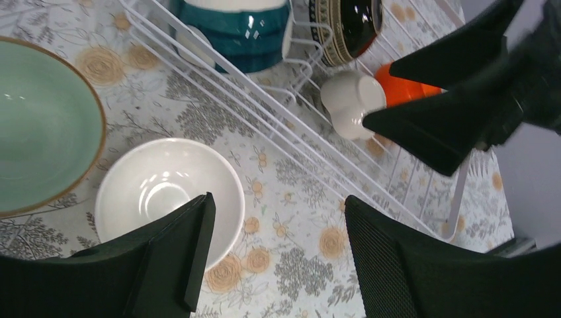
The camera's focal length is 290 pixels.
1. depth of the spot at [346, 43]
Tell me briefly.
Somewhere near 12.5 in.
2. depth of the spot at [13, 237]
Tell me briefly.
Somewhere near 8.8 in.
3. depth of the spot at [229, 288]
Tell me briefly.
Somewhere near 11.8 in.
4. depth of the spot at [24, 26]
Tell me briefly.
Somewhere near 9.7 in.
